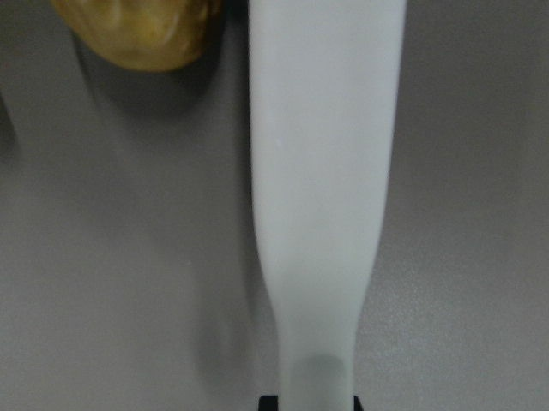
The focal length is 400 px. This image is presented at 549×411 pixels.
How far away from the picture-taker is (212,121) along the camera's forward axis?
0.160 m

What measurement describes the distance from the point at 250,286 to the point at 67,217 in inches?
3.35

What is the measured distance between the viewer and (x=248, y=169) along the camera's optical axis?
16.6 cm

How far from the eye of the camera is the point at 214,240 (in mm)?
175

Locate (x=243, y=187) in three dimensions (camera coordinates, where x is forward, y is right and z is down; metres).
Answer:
(0.168, -0.014, -0.007)

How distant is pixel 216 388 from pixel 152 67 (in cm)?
15.5

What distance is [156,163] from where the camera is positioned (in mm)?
165

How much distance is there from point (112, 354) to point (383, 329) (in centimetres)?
13.1

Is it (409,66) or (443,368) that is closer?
(409,66)

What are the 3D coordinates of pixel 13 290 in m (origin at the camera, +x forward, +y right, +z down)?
(0.182, -0.121, 0.040)

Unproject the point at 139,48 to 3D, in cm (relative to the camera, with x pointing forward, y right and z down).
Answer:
(11.4, -3.9, -4.5)

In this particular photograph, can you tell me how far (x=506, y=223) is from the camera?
0.174 m

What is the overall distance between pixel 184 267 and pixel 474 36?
15.2 centimetres

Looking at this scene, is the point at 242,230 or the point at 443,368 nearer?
the point at 242,230

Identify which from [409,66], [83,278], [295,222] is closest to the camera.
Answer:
[295,222]

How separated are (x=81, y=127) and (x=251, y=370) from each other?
13.6cm

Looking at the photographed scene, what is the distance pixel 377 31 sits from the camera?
0.099 metres

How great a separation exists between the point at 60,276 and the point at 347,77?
0.510 ft

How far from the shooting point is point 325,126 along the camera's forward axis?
0.334ft

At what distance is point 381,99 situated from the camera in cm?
10.4

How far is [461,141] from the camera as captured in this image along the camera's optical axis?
163 mm

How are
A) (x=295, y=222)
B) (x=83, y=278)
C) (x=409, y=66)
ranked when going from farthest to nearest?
(x=83, y=278)
(x=409, y=66)
(x=295, y=222)

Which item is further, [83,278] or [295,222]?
[83,278]
